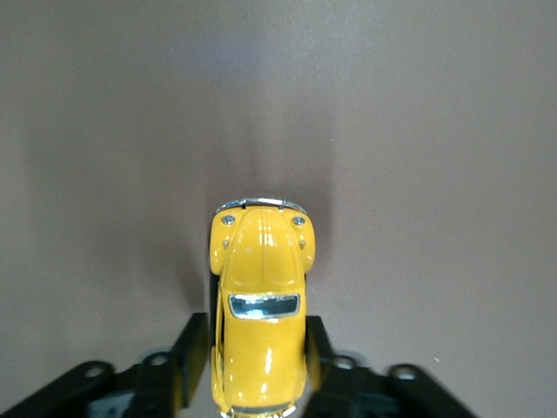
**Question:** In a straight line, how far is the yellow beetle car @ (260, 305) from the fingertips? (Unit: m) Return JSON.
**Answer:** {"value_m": 0.035}

